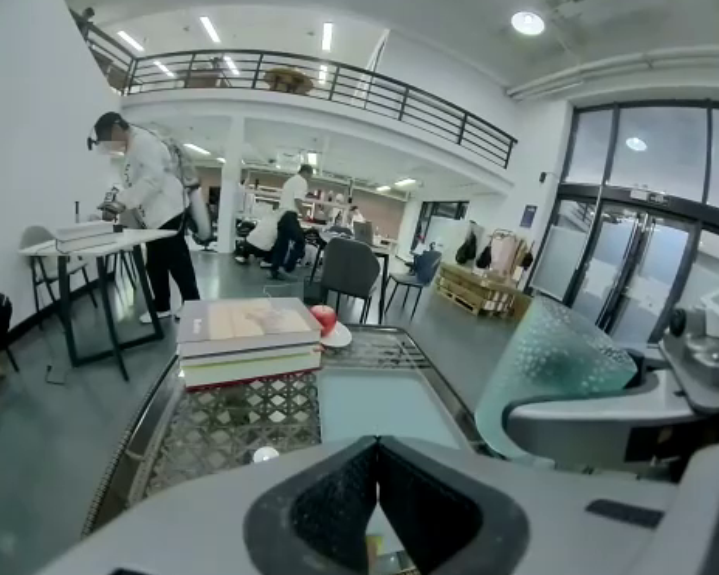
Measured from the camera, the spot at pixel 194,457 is 233 millimetres away.
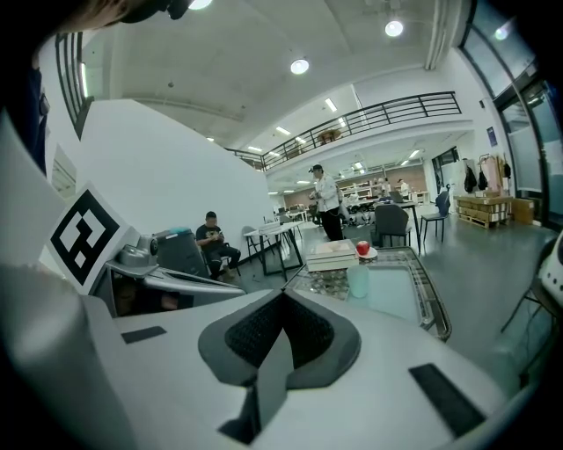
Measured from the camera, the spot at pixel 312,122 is 5178 millimetres away.
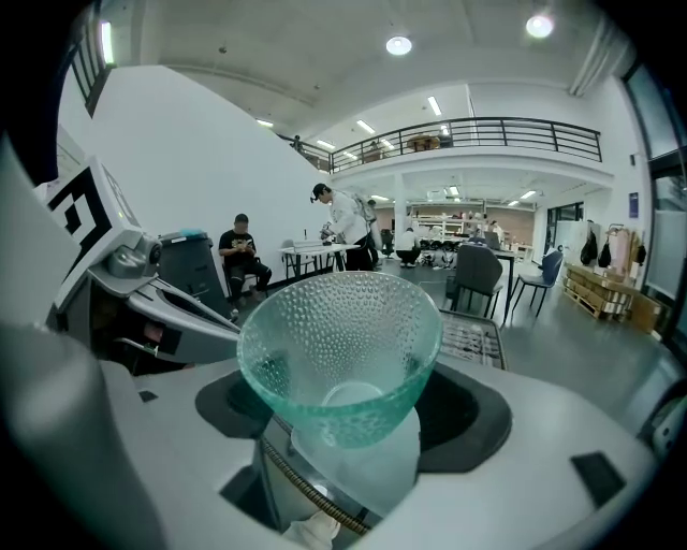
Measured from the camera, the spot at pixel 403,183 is 3778 millimetres away.
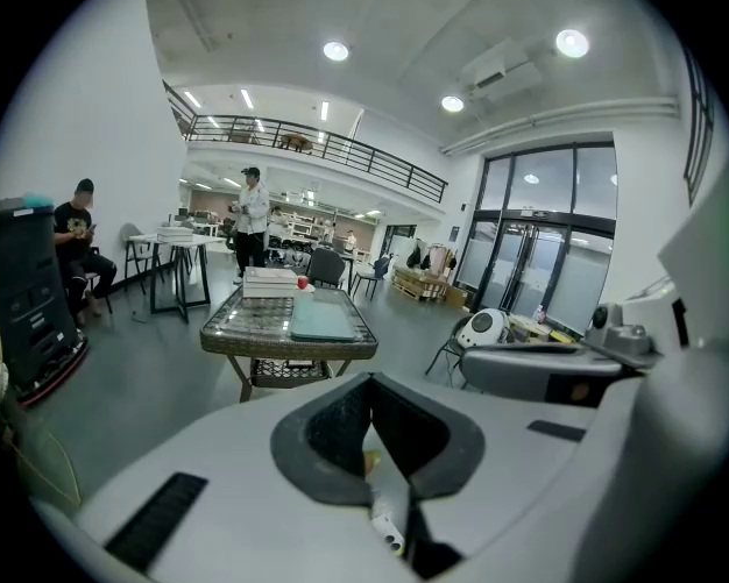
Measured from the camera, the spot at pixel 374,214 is 6371 millimetres away.
